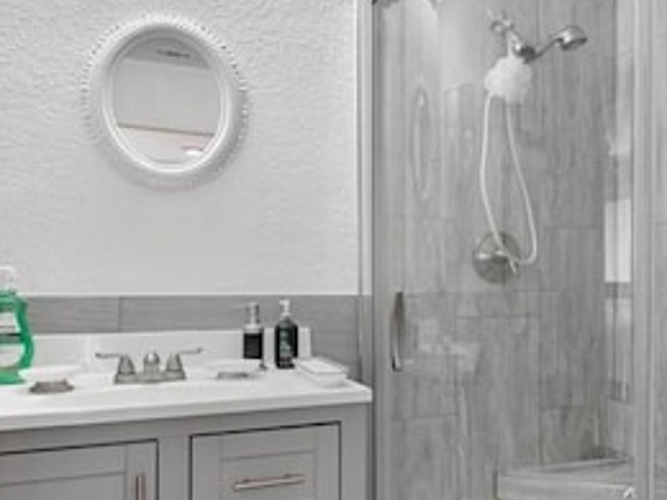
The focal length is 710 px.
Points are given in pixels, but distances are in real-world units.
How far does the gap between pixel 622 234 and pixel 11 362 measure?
1.36 m

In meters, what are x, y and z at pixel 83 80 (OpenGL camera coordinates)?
(-0.58, 0.41, -1.95)

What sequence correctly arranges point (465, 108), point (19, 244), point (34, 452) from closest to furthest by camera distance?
point (34, 452) < point (465, 108) < point (19, 244)

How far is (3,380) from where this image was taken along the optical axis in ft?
5.70

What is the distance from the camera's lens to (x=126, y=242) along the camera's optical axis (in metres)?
1.95

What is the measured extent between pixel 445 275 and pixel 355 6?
3.09 feet

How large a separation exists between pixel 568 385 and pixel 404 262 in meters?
0.50

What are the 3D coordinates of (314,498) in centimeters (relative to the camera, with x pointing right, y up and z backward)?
(-3, -50, -144)

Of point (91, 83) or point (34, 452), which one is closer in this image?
point (34, 452)

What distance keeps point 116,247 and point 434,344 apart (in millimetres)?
850

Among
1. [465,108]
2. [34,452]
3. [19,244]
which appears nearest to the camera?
[34,452]

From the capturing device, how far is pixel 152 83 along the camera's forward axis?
1991 millimetres

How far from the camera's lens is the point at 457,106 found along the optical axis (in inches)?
63.1

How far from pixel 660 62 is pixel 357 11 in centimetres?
100

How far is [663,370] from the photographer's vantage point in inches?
53.7

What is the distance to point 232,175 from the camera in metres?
2.02

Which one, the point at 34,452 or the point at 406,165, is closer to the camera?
the point at 34,452

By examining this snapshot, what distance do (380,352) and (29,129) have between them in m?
1.00

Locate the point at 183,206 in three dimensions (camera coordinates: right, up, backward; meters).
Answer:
(-0.36, 0.11, -1.99)

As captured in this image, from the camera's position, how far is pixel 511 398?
1551mm

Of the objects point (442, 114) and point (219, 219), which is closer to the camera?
point (442, 114)

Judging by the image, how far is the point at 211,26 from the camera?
6.67 feet

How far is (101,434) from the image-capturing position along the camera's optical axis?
1.36 meters
